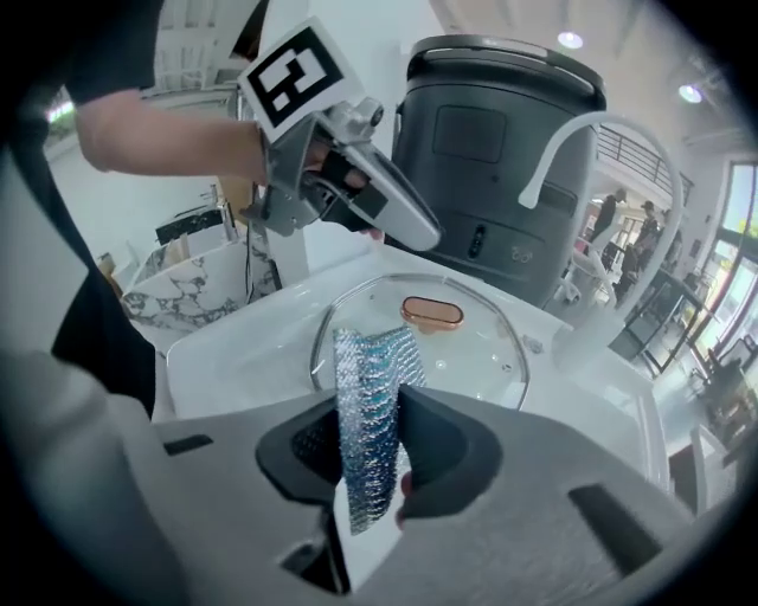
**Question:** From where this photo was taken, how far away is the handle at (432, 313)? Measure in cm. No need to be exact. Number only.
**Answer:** 20

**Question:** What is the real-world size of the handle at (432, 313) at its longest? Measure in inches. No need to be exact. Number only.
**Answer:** 3

